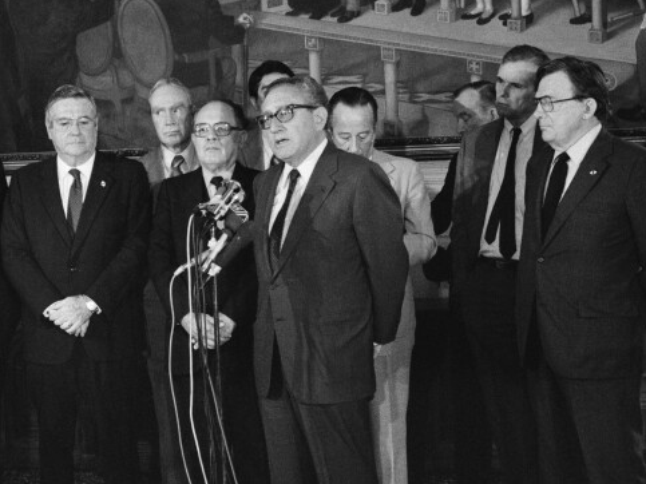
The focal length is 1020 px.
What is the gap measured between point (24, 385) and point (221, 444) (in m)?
2.82

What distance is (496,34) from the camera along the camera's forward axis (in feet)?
17.1

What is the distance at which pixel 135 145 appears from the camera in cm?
558

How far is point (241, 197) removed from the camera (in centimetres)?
257

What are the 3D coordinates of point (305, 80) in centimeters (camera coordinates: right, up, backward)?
(-5, 49, -307)

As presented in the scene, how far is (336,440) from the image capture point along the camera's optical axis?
9.97ft

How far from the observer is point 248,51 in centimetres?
545

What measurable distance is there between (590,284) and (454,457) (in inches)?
72.1

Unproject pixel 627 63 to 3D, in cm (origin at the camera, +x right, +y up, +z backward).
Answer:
(151, 89, -513)

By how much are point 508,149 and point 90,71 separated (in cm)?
276

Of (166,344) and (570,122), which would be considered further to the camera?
(166,344)

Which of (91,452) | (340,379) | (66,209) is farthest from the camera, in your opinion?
(91,452)

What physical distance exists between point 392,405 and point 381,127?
1.92 m

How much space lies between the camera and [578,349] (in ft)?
9.95

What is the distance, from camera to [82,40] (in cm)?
555

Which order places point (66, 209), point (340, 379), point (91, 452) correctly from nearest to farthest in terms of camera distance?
point (340, 379) < point (66, 209) < point (91, 452)

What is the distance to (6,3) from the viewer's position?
559 centimetres

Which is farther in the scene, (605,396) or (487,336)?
(487,336)

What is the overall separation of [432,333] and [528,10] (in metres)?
1.75

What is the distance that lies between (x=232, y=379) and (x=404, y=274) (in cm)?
85

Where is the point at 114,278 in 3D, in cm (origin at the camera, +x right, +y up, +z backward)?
(-72, -13, -345)

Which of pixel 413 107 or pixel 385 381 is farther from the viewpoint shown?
pixel 413 107

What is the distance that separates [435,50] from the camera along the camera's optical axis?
527cm
